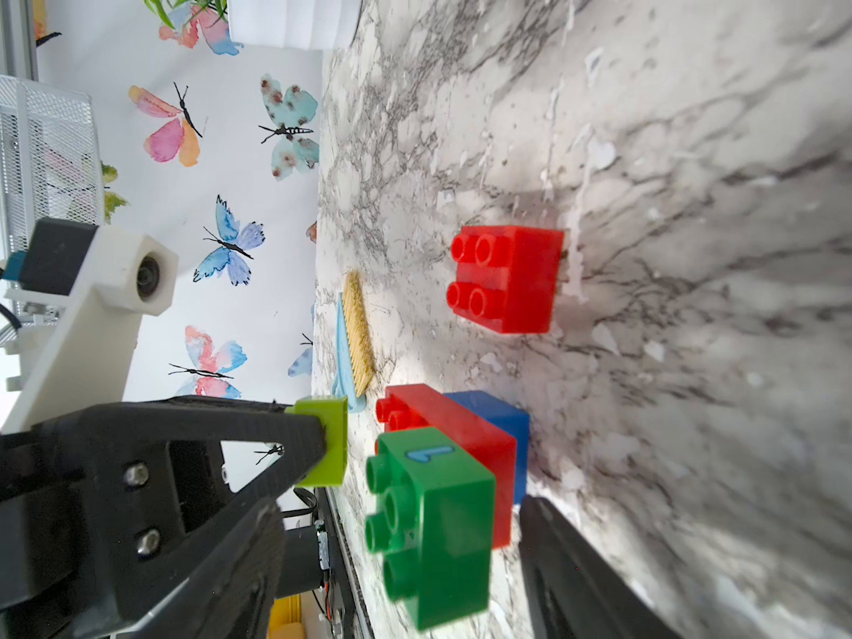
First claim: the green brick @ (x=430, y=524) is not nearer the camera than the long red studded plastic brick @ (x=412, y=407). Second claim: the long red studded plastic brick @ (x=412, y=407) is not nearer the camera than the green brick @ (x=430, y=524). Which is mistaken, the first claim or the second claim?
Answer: the first claim
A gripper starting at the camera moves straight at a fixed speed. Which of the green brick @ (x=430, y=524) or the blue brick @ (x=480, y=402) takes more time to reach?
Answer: the blue brick
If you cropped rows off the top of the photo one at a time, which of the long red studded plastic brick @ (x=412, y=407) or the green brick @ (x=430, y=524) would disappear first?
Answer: the long red studded plastic brick
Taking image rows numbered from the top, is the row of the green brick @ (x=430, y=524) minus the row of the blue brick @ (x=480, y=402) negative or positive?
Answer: positive
